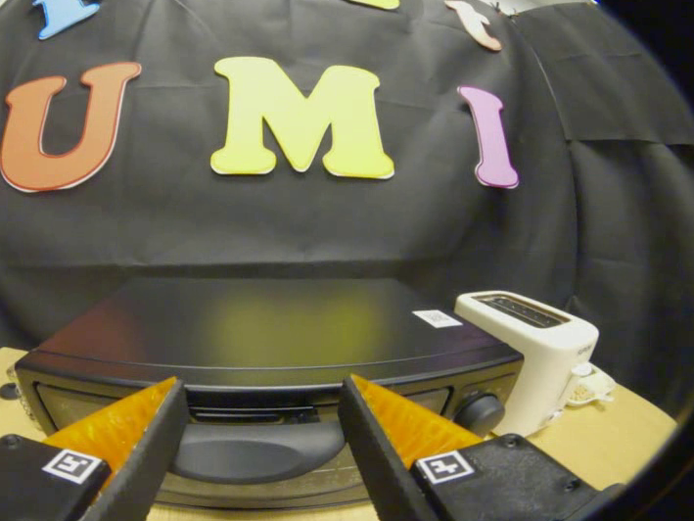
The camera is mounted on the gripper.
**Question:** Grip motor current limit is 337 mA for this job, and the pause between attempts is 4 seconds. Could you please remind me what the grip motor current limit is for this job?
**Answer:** 337 mA

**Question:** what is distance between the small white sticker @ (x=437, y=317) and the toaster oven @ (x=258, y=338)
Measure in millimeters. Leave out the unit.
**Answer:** 139

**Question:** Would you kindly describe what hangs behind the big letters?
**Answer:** A large black cloth hangs behind them.

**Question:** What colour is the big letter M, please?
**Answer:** Yellow

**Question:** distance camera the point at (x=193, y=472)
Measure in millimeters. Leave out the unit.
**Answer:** 85

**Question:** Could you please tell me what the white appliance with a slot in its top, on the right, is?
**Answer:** A toaster

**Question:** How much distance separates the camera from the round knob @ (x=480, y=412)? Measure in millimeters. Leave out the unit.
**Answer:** 158

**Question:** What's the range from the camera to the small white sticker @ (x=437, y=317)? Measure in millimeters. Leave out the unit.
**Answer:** 241

